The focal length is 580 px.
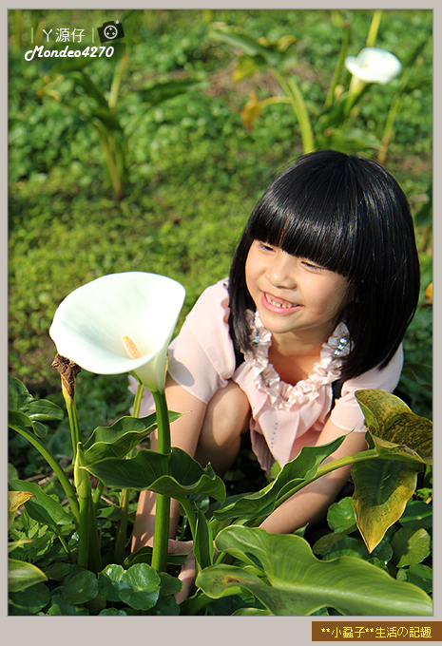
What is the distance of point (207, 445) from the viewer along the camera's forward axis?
3.37 ft

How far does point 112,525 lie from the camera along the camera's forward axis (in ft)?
3.29

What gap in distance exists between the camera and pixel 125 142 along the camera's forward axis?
2.00 m

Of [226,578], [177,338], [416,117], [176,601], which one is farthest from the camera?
[416,117]

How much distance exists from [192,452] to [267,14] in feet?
9.58

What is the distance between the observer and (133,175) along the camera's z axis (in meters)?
2.20

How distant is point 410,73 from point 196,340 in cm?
225

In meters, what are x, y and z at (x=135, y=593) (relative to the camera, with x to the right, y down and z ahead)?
(-0.11, 0.34, 0.73)

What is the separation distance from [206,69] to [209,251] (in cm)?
120

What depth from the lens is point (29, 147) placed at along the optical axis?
2215mm

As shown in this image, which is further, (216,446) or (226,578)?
(216,446)

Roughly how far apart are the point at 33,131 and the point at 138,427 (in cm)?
187

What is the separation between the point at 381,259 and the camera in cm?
84

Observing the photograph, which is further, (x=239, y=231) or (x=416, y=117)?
(x=416, y=117)

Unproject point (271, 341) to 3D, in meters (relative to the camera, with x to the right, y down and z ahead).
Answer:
(0.09, 0.03, 1.01)

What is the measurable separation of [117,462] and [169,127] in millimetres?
1970

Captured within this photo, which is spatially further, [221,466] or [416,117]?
[416,117]

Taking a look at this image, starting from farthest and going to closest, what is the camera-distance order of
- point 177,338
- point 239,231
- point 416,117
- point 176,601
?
point 416,117
point 239,231
point 177,338
point 176,601

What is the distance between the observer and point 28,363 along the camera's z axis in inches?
58.5

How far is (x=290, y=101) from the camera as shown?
6.63 feet

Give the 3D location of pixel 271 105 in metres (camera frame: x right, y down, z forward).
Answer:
(0.22, -0.95, 2.55)

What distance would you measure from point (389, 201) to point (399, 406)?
29cm

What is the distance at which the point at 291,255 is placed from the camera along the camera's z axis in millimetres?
829
